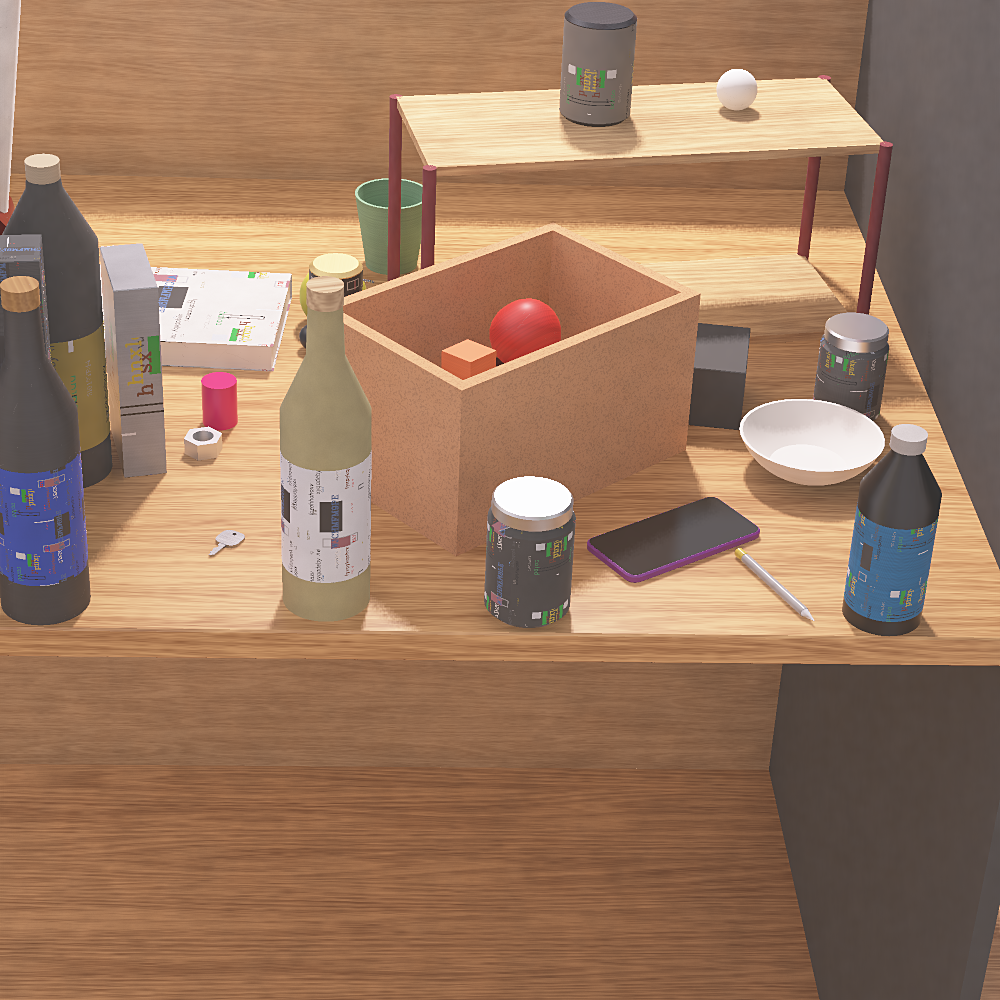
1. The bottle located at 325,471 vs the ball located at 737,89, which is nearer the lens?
bottle
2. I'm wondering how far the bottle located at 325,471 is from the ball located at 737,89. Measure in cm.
74
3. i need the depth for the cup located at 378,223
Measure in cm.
242
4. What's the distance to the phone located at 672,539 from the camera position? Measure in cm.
201
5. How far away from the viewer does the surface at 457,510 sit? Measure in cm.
196
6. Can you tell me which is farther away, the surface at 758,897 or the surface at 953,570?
surface at 758,897
